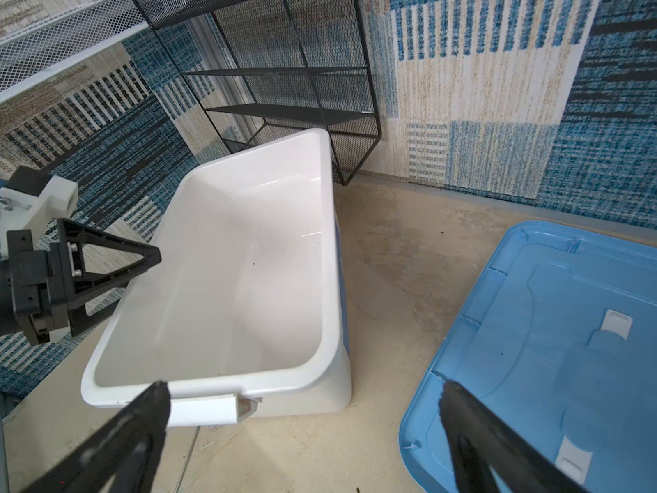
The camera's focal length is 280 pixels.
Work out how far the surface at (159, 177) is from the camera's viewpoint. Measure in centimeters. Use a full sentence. The camera is separated from the surface at (159, 177) by 60.5 cm.
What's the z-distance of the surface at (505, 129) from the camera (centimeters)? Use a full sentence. The depth of the surface at (505, 129) is 40.8 cm.
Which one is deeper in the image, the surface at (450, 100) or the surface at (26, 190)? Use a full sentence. Depth comparison of the surface at (26, 190) and the surface at (450, 100): the farther is the surface at (450, 100).
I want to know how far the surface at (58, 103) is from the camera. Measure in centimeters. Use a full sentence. The surface at (58, 103) lies at roughly 44.2 cm from the camera.
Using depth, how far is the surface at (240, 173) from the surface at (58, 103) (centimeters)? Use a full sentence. The distance from the surface at (240, 173) to the surface at (58, 103) is 35.8 cm.
